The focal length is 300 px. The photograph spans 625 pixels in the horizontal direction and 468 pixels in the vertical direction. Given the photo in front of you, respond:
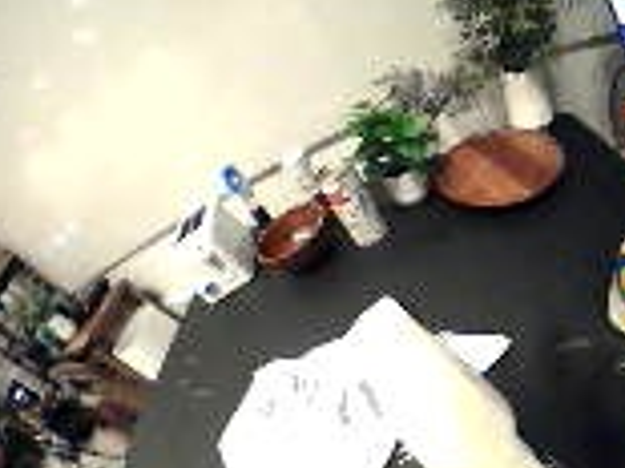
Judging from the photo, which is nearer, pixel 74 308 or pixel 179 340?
pixel 179 340

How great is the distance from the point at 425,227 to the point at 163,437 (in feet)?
2.385

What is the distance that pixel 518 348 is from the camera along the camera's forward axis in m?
0.335

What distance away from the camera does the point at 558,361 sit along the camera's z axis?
0.292 metres

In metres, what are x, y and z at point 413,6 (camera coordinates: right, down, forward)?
(0.230, -0.522, 0.592)

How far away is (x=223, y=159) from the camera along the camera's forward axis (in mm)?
942

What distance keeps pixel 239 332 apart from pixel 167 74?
2.442 ft

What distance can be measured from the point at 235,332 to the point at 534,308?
59.4 cm

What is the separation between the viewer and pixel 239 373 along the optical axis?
22.42 inches

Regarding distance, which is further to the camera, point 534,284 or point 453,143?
point 453,143

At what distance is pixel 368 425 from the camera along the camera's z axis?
0.313m

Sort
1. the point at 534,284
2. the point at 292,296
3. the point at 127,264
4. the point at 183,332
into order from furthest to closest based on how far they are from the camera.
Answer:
1. the point at 127,264
2. the point at 183,332
3. the point at 292,296
4. the point at 534,284

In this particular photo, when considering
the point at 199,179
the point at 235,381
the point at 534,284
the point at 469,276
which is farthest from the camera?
the point at 199,179

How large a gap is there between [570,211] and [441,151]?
1.095 ft

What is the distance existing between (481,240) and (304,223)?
417 mm

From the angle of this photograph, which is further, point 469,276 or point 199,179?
point 199,179

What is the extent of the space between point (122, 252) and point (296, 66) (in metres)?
1.169

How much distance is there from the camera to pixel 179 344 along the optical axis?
2.522 feet

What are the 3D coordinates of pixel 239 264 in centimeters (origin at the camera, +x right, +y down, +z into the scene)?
(-18.7, 7.6, 77.2)

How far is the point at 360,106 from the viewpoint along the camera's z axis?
1.902 feet

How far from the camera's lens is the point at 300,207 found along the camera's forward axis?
29.58 inches

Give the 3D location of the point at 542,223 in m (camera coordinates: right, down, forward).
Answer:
(0.388, -0.028, 0.448)

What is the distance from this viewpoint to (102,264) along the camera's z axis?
142.3cm
